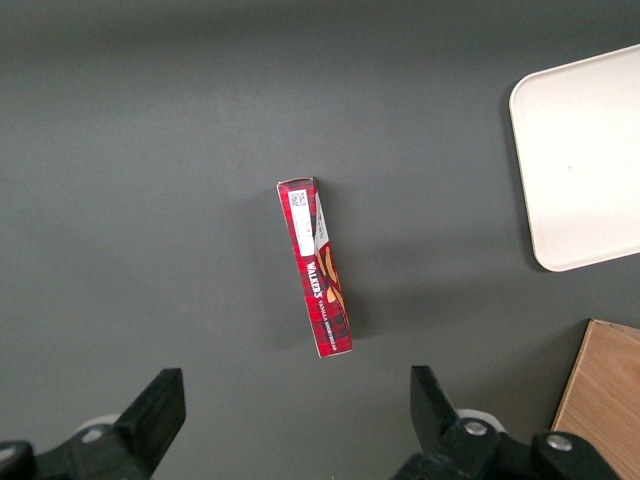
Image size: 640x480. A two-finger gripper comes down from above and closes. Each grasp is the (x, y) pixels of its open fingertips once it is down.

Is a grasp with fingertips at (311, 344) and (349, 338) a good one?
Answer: No

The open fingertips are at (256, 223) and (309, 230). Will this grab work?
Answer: No

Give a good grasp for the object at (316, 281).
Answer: [[292, 272], [332, 263]]

